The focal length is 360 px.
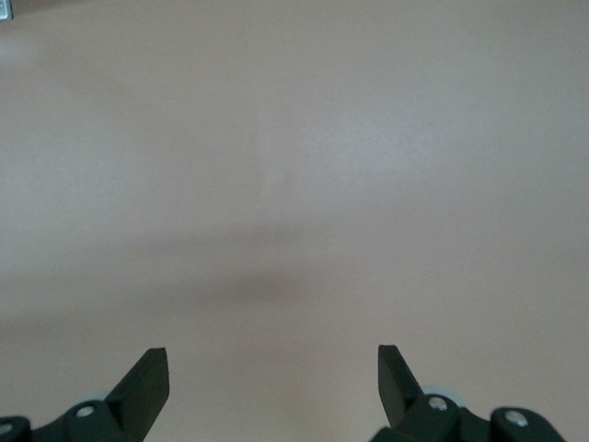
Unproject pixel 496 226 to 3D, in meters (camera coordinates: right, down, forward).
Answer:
(0.335, 0.006, 0.594)

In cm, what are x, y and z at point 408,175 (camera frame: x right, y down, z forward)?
(18.6, -7.9, 59.5)

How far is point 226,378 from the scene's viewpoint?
25.95 inches

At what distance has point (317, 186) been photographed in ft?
1.992

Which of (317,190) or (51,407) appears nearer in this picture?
(317,190)

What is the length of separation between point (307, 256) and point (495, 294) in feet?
1.079

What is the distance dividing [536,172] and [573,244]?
5.42 inches

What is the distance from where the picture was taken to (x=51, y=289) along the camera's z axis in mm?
663

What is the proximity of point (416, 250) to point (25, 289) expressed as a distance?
724mm

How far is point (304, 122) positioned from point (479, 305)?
0.434 meters

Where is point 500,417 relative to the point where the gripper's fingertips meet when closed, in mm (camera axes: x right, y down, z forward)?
(66, -7, -68)

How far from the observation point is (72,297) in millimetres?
662

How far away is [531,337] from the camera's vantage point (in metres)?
0.612

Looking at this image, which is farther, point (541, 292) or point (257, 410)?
point (257, 410)

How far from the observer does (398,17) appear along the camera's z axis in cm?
56.7

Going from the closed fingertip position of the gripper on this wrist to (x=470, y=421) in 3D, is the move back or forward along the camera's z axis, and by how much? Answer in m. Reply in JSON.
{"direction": "back", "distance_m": 0.061}

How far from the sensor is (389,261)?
24.16 inches

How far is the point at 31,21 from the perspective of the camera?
1.994 ft

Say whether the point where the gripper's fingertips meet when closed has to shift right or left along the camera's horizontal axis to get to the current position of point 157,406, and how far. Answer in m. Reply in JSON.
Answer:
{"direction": "left", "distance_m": 0.043}

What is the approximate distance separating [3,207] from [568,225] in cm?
99.5

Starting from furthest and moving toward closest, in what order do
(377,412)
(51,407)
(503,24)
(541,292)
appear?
1. (51,407)
2. (377,412)
3. (541,292)
4. (503,24)

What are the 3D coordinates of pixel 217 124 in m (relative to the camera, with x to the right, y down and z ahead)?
(-0.135, -0.167, 0.606)

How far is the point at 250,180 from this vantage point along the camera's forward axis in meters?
0.613

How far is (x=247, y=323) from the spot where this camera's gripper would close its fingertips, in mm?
502

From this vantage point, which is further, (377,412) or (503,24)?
(377,412)

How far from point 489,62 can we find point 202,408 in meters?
0.787

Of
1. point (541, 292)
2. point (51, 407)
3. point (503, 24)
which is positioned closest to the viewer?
point (503, 24)
